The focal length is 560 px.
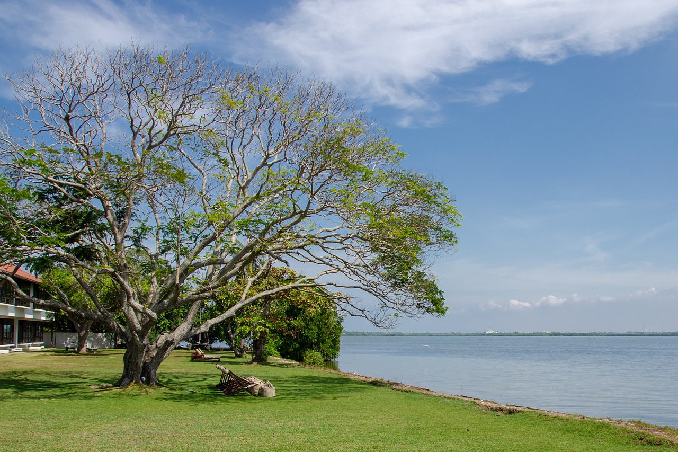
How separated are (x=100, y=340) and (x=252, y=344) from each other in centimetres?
2468

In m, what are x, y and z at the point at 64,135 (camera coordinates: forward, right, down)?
(15.55, -7.62, -2.50)

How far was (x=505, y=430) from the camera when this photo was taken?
1116cm

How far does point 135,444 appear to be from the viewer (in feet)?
29.4

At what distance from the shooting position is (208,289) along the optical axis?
53.0ft

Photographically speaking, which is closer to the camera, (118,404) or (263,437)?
(263,437)

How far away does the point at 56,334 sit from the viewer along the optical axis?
157 ft

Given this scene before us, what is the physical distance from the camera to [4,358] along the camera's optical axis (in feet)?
97.6

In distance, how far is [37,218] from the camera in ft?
52.6

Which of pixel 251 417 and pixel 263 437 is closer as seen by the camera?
pixel 263 437

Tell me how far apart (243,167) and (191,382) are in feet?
25.4

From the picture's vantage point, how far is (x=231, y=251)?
18.2 m

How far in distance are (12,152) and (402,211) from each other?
35.7 ft

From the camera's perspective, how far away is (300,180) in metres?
15.3

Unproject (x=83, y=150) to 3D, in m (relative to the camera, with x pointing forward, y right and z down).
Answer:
(15.62, -7.12, -2.11)

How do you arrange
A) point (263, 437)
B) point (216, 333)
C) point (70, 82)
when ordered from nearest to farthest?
point (263, 437) → point (70, 82) → point (216, 333)

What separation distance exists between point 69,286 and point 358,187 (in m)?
23.1

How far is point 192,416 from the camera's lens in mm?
12062

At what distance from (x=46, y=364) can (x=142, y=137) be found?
15.5m

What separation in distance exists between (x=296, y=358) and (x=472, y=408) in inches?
912

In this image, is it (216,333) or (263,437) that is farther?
(216,333)

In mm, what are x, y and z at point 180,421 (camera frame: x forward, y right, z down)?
(11422, -3231, 3970)

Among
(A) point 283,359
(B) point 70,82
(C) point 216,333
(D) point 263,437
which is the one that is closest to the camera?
(D) point 263,437
